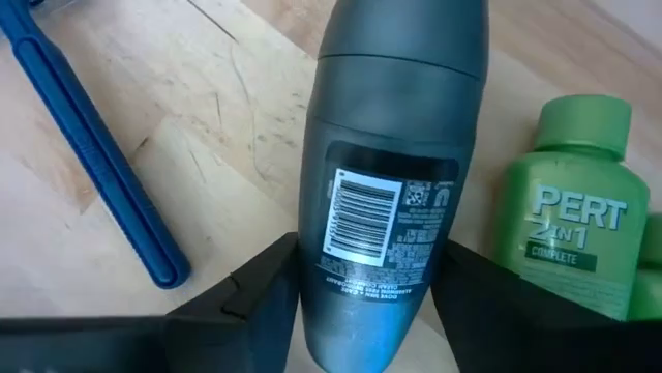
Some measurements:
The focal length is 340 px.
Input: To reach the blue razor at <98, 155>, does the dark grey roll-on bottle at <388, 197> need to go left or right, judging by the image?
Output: Left
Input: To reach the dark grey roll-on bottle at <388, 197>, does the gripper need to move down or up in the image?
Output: Up
